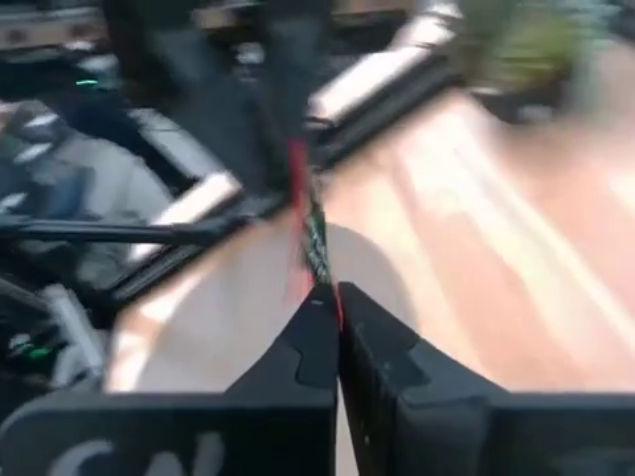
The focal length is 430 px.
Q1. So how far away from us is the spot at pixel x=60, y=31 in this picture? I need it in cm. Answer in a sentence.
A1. It's about 14.5 centimeters away.

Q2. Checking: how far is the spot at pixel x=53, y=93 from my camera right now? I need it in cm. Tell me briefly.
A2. 16.1 centimeters or so.

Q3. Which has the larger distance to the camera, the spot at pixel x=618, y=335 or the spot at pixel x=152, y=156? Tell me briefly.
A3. Looks like the spot at pixel x=152, y=156.

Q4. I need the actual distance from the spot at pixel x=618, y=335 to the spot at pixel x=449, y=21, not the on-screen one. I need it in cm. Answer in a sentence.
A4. That's roughly 28.9 centimeters.

